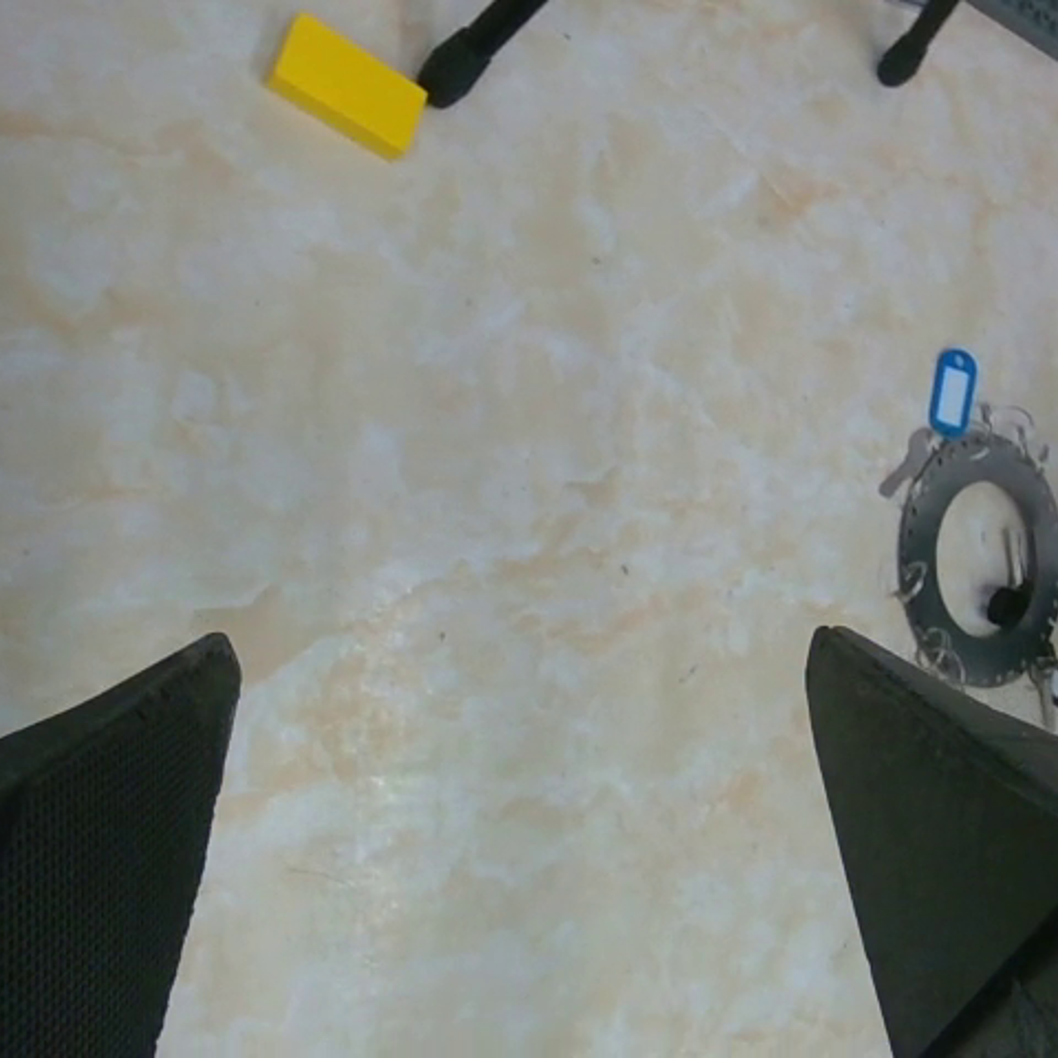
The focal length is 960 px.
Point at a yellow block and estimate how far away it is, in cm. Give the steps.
Pixel: (333, 78)
Opposite edges: (327, 122), (368, 56)
Size in pixels = sqrt((368 - 327)^2 + (122 - 56)^2) = 78 px
Real size ≈ 2.7 cm
Depth = focal length * real size / size in pixels = 960 * 2.7 / 78 = 33.2 cm
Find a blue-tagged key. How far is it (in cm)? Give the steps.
Pixel: (955, 375)
Opposite edges: (947, 434), (960, 349)
Size in pixels = sqrt((960 - 947)^2 + (434 - 349)^2) = 86 px
Real size ≈ 4.8 cm
Depth = focal length * real size / size in pixels = 960 * 4.8 / 86 = 53.6 cm
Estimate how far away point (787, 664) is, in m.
0.441
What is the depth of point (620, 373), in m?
0.393
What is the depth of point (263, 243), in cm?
31.6
